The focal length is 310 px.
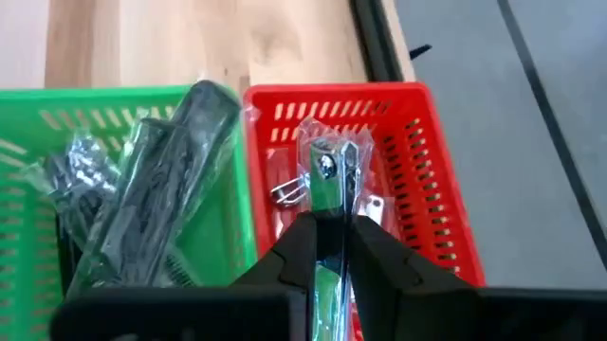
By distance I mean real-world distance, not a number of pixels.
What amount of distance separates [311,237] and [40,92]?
5.80 inches

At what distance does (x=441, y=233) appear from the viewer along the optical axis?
0.186 metres

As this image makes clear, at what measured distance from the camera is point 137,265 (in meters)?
0.147

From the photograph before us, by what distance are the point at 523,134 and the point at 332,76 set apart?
146.7cm

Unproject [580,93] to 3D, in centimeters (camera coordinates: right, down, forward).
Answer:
(140.6, -40.2, 155.4)

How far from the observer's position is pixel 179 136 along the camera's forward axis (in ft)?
0.500

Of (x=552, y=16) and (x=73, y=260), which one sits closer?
(x=73, y=260)

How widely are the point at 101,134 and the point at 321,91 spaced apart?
118mm

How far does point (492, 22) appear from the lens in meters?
1.577

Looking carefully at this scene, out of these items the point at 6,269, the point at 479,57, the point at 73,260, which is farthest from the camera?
the point at 479,57

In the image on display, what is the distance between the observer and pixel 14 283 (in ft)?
0.448

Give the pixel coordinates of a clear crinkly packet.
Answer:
(327, 170)

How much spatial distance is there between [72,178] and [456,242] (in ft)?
0.669

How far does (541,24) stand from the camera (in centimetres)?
167.0

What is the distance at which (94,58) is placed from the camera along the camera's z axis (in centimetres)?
20.9

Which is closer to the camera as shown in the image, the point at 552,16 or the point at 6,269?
the point at 6,269

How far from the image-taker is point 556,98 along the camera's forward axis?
149.7 cm

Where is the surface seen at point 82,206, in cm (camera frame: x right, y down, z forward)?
(-10.9, 1.7, 14.9)
